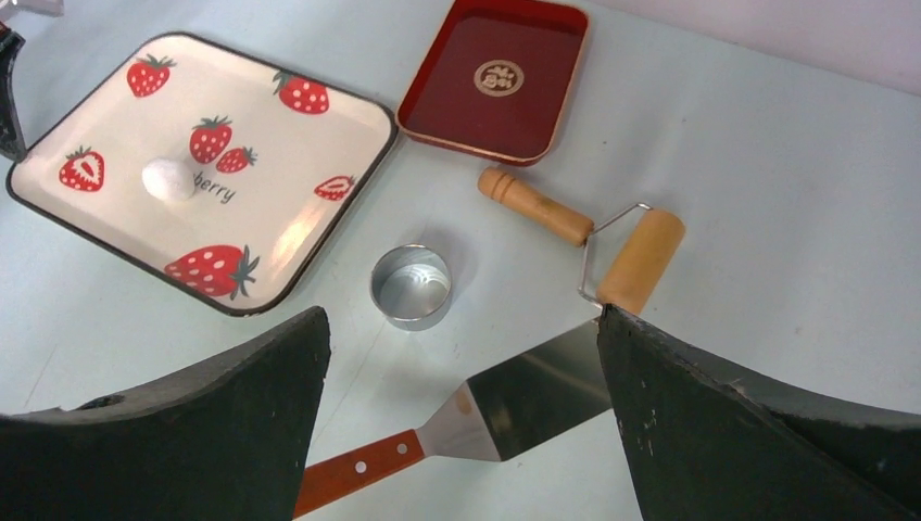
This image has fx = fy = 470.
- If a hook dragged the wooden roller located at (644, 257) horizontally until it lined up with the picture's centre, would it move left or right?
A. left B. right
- A
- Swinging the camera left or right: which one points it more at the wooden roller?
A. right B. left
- A
